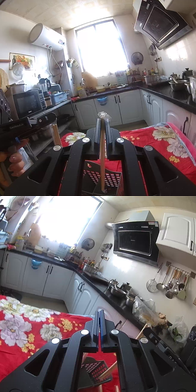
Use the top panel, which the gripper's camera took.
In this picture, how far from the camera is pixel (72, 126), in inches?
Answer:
Somewhere near 68.2 in.
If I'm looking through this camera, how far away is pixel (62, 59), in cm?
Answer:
Around 188.9 cm.
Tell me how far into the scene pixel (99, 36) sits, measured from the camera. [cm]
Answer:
I'd say 204.8 cm.
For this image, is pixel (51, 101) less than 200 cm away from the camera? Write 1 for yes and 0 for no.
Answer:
1
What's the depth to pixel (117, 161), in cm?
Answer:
The depth is 32.6 cm.
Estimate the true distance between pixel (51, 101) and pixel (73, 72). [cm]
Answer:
I get 120.0 cm.
